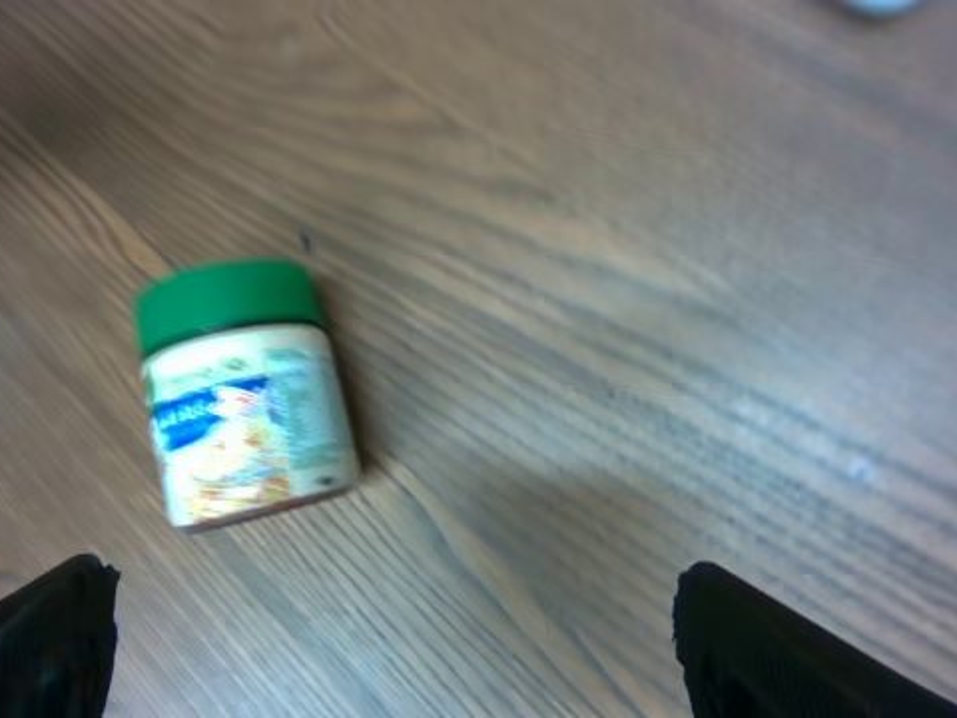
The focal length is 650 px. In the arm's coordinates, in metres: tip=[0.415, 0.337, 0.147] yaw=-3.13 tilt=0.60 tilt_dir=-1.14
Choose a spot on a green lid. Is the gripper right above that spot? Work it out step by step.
Green lid: at (242, 292)
Going straight down, the gripper lands at: (522, 498)
Error right in the picture ≈ -0.087 m
Error up in the picture ≈ 0.070 m
Picture right, in the arm's axes = (cos(yaw), sin(yaw)) = (cos(-3.13), sin(-3.13)) = (-1.000, -0.012)
Picture up, in the arm's axes = (-sin(yaw), cos(yaw)) = (0.012, -1.000)
Move = error right × picture right + error up × picture up = -0.087 × (-1.000, -0.012) + 0.070 × (0.012, -1.000) = (0.088, -0.069) m
Target = tip + move = (0.415, 0.337) + (0.088, -0.069) = (0.503, 0.268) m
Distance to move = √(0.088² + (-0.069)²) = 0.112 m
Lined up (within 0.02 m)? 0.112 ≥ 0.02, so no
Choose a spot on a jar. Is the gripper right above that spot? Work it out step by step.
Jar: at (250, 427)
Going straight down, the gripper lands at: (522, 498)
Error right in the picture ≈ -0.080 m
Error up in the picture ≈ 0.025 m
Picture right, in the arm's axes = (cos(yaw), sin(yaw)) = (cos(-3.13), sin(-3.13)) = (-1.000, -0.012)
Picture up, in the arm's axes = (-sin(yaw), cos(yaw)) = (0.012, -1.000)
Move = error right × picture right + error up × picture up = -0.080 × (-1.000, -0.012) + 0.025 × (0.012, -1.000) = (0.080, -0.024) m
Target = tip + move = (0.415, 0.337) + (0.080, -0.024) = (0.495, 0.313) m
Distance to move = √(0.080² + (-0.024)²) = 0.084 m
Lined up (within 0.02 m)? 0.084 ≥ 0.02, so no
